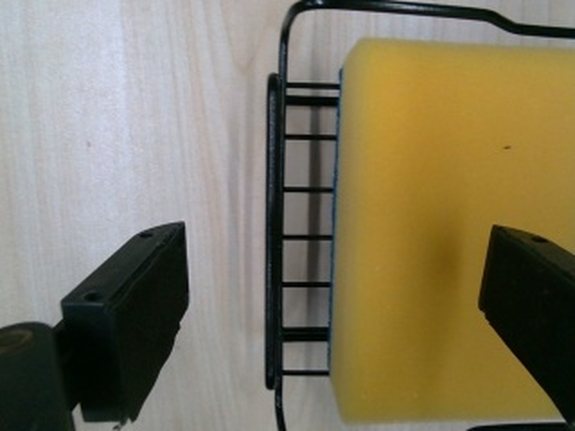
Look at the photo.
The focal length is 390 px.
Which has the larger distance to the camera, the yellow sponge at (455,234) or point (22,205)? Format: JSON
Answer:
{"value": "point (22,205)"}
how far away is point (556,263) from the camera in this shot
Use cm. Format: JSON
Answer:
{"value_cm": 7.0}
